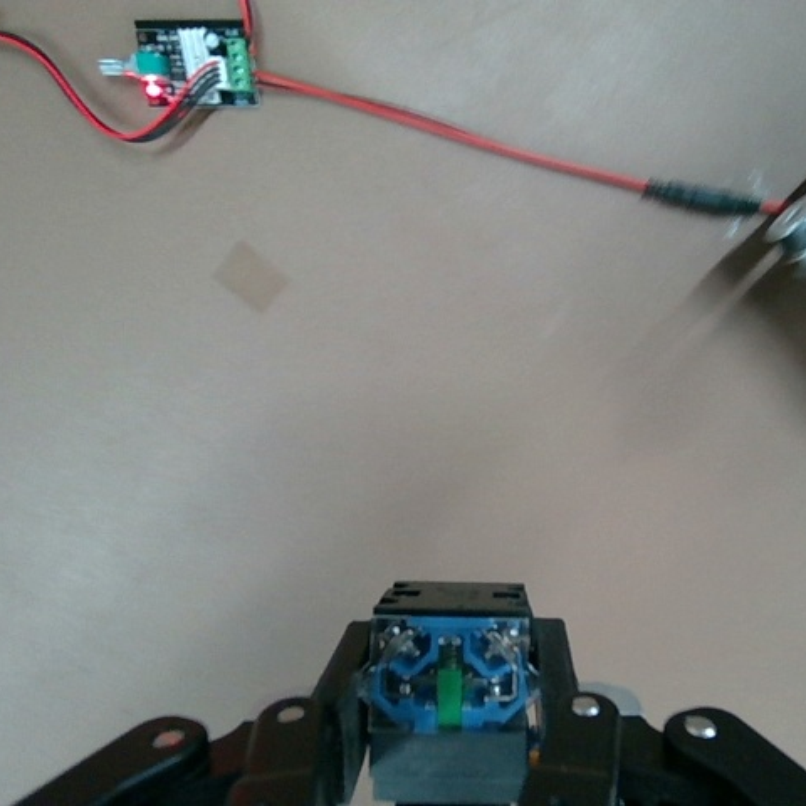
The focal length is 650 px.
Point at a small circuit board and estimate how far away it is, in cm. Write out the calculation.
Position in the image: (177, 49)
Opposite edges: (133, 63), (254, 63)
Size in the image = 254 - 133 = 121 px
Actual size ~ 5.2 cm
Distance = focal length * actual size / size in the image = 650 * 5.2 / 121 = 27.9 cm
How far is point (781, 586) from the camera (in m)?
0.38
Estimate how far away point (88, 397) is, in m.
0.32
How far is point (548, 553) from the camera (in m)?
0.36
